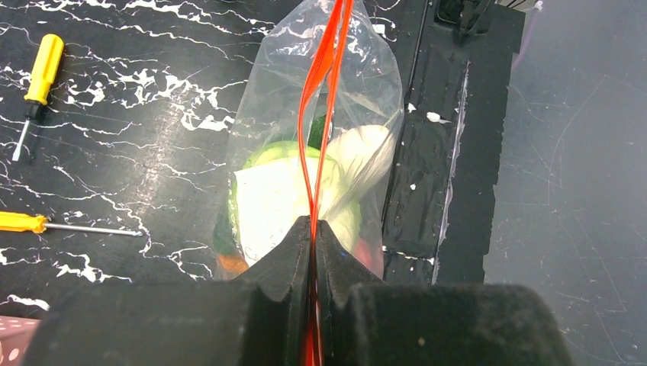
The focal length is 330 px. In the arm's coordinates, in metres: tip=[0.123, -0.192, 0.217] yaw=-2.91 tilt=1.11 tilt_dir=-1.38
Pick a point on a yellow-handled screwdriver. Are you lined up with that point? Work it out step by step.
Yellow-handled screwdriver: pixel (50, 49)
Going straight down, the gripper lands at: (298, 246)
Offset right in the picture ≈ -0.280 m
Offset up in the picture ≈ 0.212 m
Picture right, in the arm's axes = (cos(yaw), sin(yaw)) = (cos(-2.91), sin(-2.91)) = (-0.973, -0.230)
Picture up, in the arm's axes = (-sin(yaw), cos(yaw)) = (0.230, -0.973)
Move = offset right * picture right + offset up * picture up = -0.280 * (-0.973, -0.230) + 0.212 * (0.230, -0.973) = (0.321, -0.142) m
Target = tip + move = (0.123, -0.192) + (0.321, -0.142) = (0.444, -0.334) m
Length of the move = sqrt(0.321^2 + (-0.142)^2) = 0.351 m
Lined up (within 0.02 m)? 0.351 >= 0.02, so no
